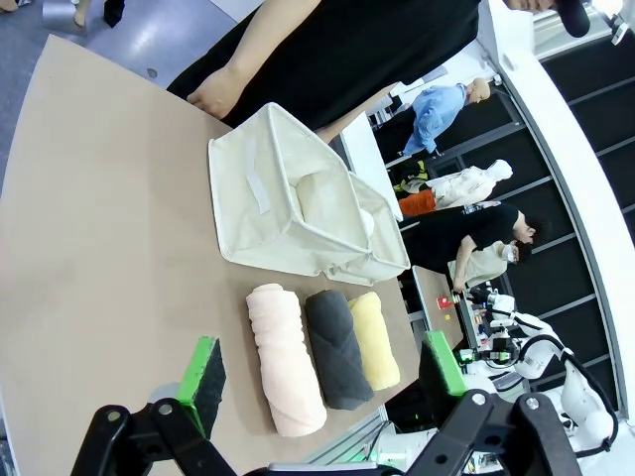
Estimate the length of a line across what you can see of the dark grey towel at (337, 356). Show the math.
True span: about 21.1 cm
Edge pixels: (319, 292), (352, 410)
Apparent span = sqrt((352 - 319)^2 + (410 - 292)^2) = 123 px
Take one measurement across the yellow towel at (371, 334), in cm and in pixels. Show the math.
True span: about 20.8 cm
Edge pixels: (361, 296), (386, 388)
Apparent span = sqrt((386 - 361)^2 + (388 - 296)^2) = 95 px
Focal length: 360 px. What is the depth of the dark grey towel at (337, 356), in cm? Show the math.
Depth = focal length * true span / apparent span = 360 * 21.1 / 123 = 61.8 cm
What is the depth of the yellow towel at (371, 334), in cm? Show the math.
Depth = focal length * true span / apparent span = 360 * 20.8 / 95 = 78.8 cm
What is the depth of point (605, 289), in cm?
292.9
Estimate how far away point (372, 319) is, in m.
0.748
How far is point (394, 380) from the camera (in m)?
0.726
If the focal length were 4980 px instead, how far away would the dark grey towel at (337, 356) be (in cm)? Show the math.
Depth = focal length * true span / apparent span = 4980 * 21.1 / 123 = 854.3 cm
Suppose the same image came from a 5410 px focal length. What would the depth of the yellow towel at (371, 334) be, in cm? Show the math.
Depth = focal length * true span / apparent span = 5410 * 20.8 / 95 = 1184.5 cm
